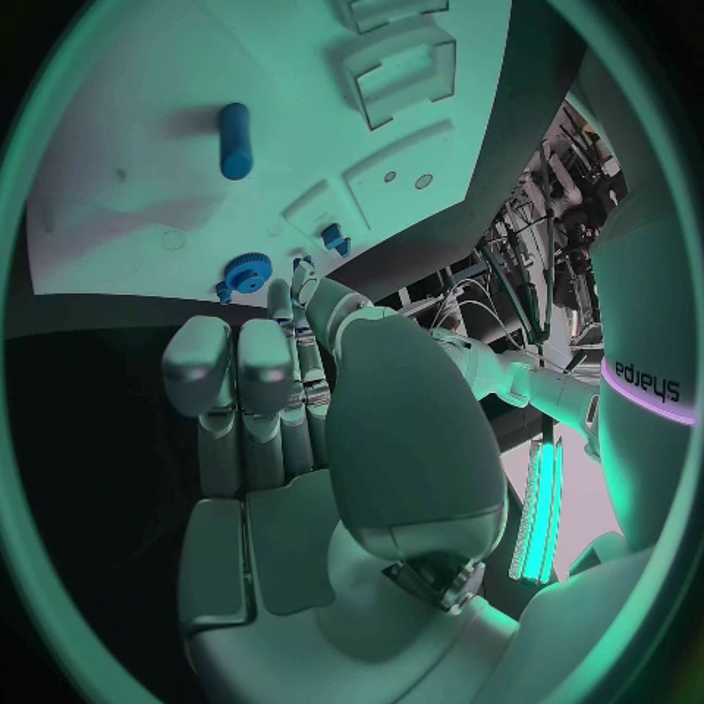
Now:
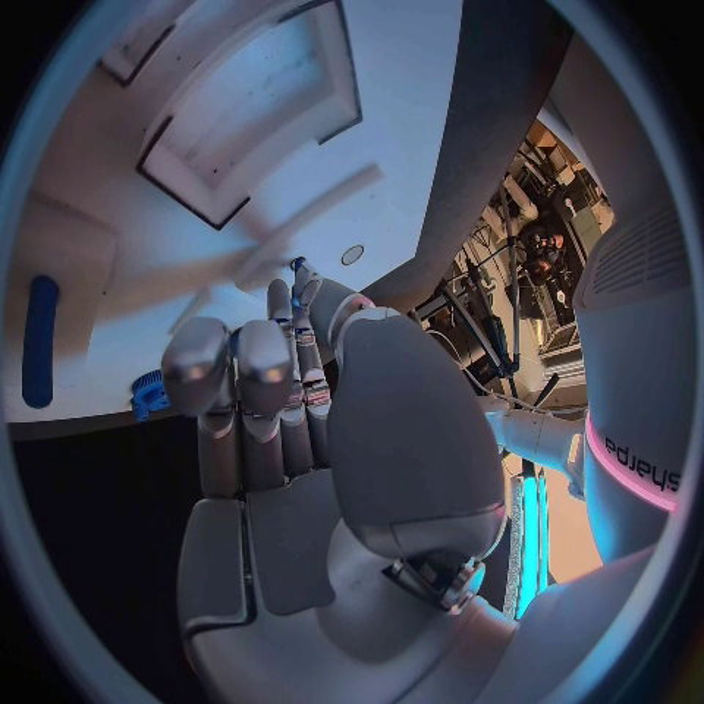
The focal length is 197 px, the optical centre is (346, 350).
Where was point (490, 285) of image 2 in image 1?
[528, 260]
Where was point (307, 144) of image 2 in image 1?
[424, 100]
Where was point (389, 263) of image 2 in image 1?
[445, 200]
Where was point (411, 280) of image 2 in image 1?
[457, 227]
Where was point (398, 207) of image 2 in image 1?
[459, 153]
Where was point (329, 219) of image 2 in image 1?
[418, 148]
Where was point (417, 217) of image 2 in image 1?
[470, 164]
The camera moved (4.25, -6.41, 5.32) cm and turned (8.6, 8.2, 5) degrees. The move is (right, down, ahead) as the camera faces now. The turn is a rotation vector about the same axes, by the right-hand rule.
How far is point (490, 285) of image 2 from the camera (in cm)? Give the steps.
Same point in image 1: (528, 260)
Lens distortion: too large to triangulate
Estimated depth ~ 119.3 cm
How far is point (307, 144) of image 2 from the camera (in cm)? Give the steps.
Same point in image 1: (424, 100)
Lens distortion: too large to triangulate
Estimated depth ~ 5.6 cm
